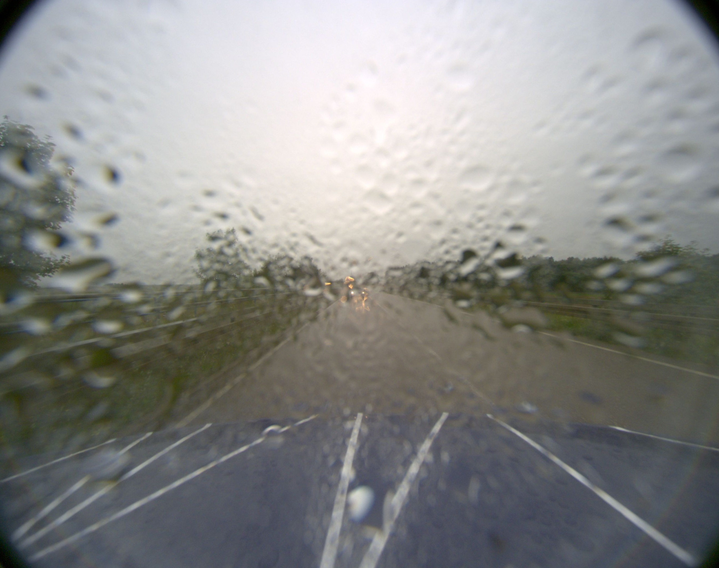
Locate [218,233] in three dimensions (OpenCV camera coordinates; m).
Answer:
(-10.29, -3.85, 18.22)

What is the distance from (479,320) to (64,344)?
12948 mm

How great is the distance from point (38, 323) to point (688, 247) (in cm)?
2307

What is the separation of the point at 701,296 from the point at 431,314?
370 inches

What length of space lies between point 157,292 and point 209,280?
5.46m

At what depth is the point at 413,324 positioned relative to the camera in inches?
397

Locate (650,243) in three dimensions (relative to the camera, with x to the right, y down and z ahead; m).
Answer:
(11.35, -1.71, 9.91)

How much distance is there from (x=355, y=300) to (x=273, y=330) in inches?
714

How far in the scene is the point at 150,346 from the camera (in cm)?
396

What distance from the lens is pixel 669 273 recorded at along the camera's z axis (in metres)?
9.49

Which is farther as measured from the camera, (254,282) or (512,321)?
(254,282)

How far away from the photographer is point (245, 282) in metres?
22.7

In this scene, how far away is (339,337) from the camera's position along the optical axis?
7992mm

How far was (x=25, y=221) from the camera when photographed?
7.36 m

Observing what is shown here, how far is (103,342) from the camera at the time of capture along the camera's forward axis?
6691mm

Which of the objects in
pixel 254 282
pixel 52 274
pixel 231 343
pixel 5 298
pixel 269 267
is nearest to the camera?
pixel 231 343

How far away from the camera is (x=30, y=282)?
7.90 m

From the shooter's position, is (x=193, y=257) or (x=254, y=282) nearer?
(x=193, y=257)

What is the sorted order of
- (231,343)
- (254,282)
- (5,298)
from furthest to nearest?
(254,282) > (5,298) > (231,343)

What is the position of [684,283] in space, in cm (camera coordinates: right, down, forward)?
(1153, -13, 899)

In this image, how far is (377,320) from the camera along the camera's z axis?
11.4 m

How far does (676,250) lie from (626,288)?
2200 millimetres

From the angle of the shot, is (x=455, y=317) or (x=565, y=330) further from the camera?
(x=455, y=317)
